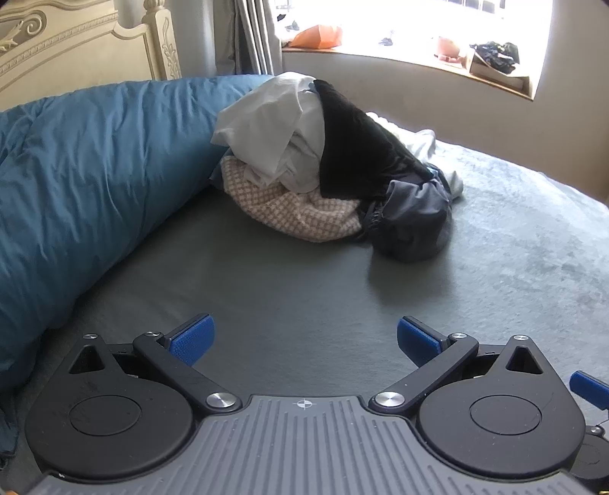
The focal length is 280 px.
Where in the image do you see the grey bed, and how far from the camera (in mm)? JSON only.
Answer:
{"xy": [267, 289], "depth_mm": 436}

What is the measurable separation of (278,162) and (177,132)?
248 mm

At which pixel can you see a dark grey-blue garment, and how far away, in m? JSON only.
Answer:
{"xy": [411, 217], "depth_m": 0.424}

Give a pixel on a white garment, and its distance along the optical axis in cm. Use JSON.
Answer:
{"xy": [274, 126], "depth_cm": 46.1}

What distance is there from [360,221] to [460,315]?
23.9 centimetres

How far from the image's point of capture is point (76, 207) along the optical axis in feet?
1.20

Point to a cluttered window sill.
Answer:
(419, 57)

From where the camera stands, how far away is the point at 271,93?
46.6cm

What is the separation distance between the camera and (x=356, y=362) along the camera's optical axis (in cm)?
35.6

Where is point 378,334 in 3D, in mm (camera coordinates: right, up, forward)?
(98, -110, 378)

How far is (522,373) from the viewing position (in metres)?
0.06

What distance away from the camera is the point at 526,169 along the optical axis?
65.0 centimetres

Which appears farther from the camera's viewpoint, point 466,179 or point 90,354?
point 466,179

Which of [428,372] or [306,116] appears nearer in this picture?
[428,372]

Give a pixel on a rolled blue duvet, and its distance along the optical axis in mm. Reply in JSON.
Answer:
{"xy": [84, 183], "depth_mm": 380}

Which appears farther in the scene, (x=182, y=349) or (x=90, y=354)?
(x=182, y=349)

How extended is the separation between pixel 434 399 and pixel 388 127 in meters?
0.67

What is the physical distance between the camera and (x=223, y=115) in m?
0.50

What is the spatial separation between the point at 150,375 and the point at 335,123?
52.2 centimetres

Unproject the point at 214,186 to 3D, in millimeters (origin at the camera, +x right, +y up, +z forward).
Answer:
(-206, 151, 602)

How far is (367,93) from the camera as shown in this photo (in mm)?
1277

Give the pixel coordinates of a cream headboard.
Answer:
(76, 42)

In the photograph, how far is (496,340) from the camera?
348 millimetres
